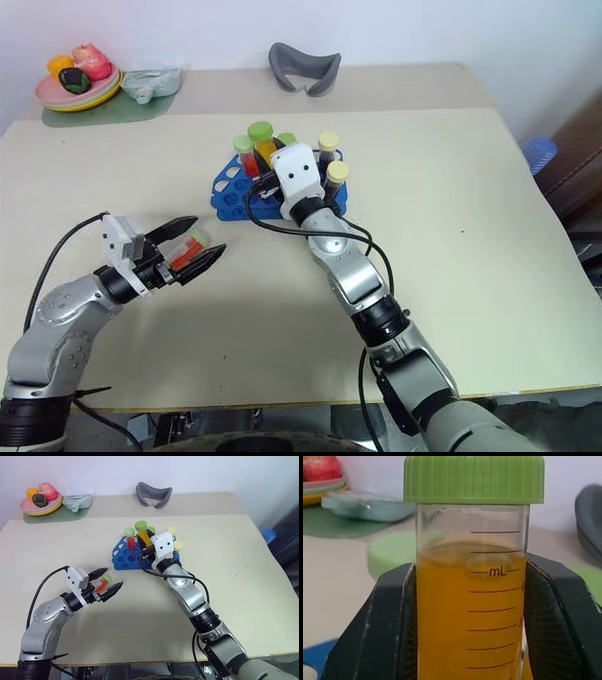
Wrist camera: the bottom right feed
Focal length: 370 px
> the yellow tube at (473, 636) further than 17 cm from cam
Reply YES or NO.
NO
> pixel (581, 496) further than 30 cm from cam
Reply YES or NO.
YES
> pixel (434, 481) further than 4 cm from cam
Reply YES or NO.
YES
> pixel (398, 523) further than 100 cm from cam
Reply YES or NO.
NO
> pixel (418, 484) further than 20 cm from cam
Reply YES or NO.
NO
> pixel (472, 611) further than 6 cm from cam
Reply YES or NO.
YES
